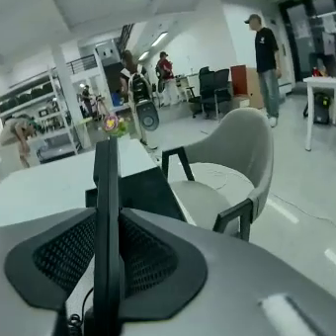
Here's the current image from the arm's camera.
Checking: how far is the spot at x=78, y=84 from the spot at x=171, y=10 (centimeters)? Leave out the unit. 677.9
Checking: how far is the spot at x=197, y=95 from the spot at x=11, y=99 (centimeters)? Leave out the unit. 477.6
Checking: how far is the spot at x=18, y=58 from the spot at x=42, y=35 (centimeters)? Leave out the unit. 89.4
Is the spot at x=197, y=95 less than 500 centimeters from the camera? Yes
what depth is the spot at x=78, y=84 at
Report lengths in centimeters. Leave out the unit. 663.2
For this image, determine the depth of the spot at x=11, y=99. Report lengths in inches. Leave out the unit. 71.2
